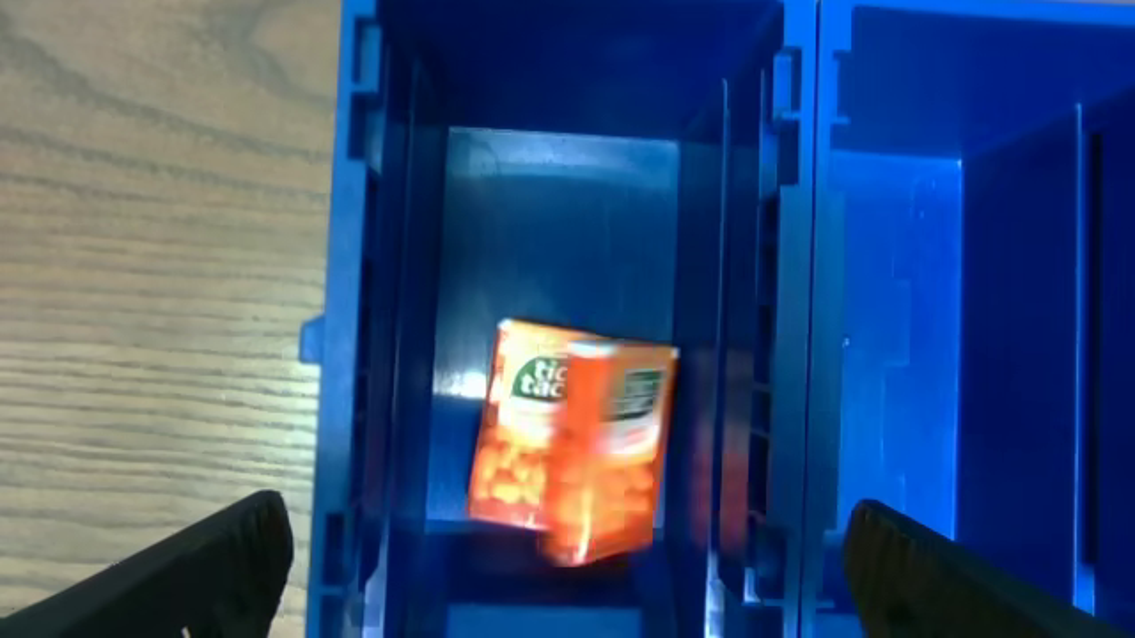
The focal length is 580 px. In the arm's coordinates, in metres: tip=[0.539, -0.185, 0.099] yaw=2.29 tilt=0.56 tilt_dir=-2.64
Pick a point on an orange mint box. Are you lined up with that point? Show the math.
Orange mint box: pixel (571, 442)
Where the gripper would land: (538, 461)
Error right in the picture ≈ 0.010 m
Error up in the picture ≈ 0.006 m
Picture right, in the arm's axes = (cos(yaw), sin(yaw)) = (cos(2.29), sin(2.29)) = (-0.659, 0.752)
Picture up, in the arm's axes = (-sin(yaw), cos(yaw)) = (-0.752, -0.659)
Move = error right × picture right + error up × picture up = 0.010 × (-0.659, 0.752) + 0.006 × (-0.752, -0.659) = (-0.011, 0.004) m
Target = tip + move = (0.539, -0.185) + (-0.011, 0.004) = (0.528, -0.181) m
Length of the move = √((-0.011)² + 0.004²) = 0.012 m
Lined up (within 0.02 m)? 0.012 < 0.02, so yes
